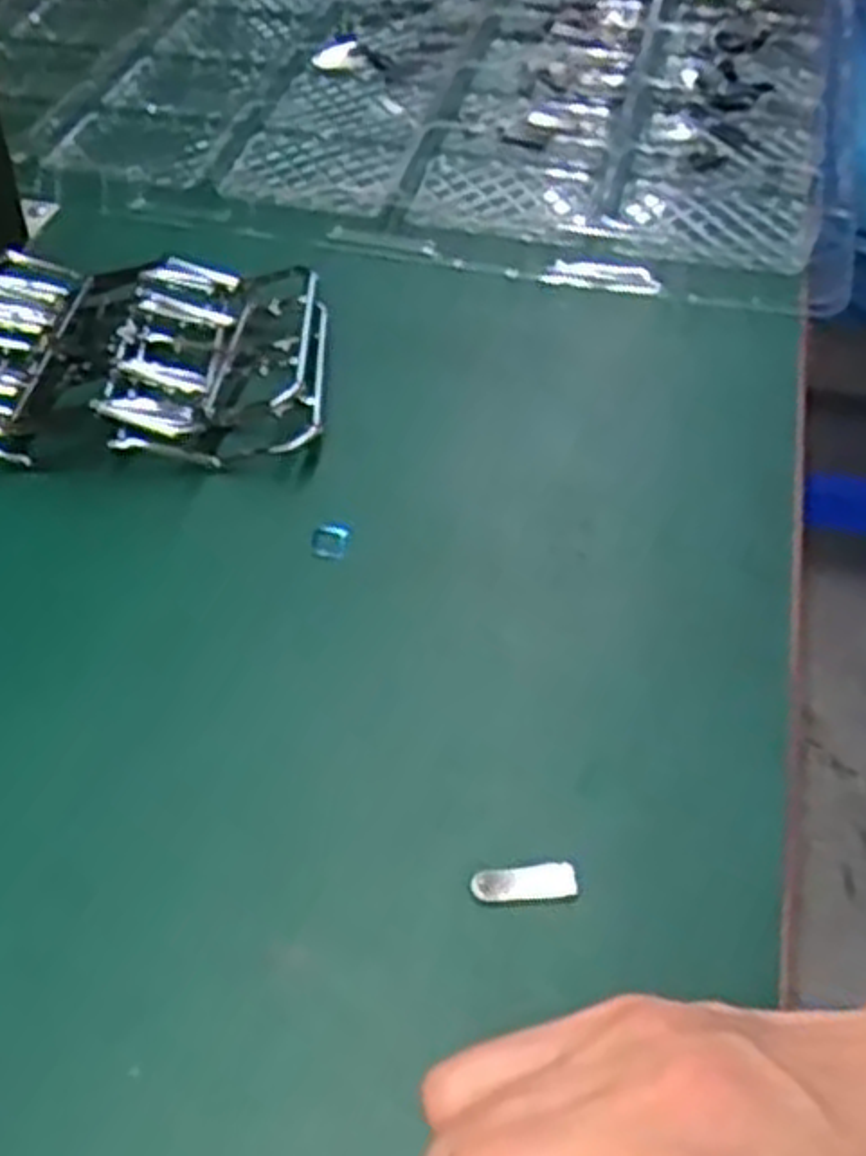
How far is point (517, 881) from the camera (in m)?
0.323
